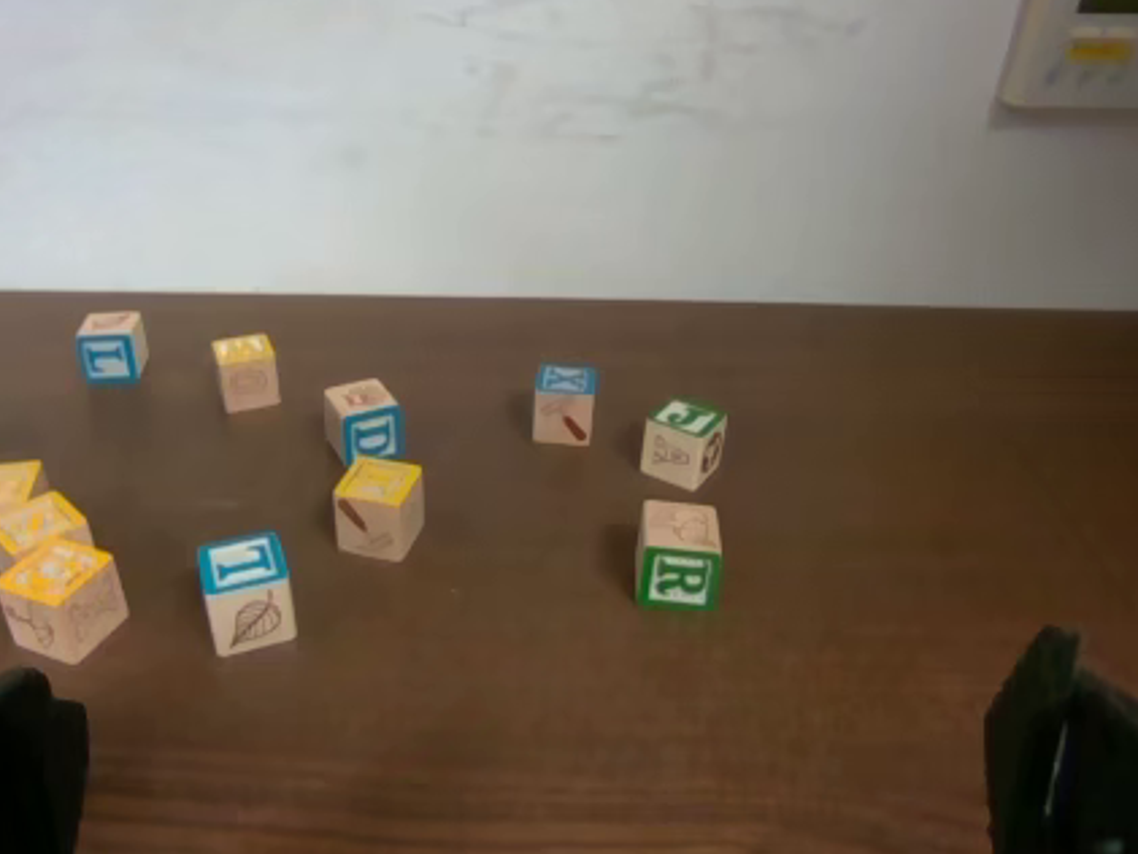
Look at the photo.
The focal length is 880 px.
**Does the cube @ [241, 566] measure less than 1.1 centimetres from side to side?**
No

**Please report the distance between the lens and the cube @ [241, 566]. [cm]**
32.4 centimetres

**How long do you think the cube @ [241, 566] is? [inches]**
1.6 inches

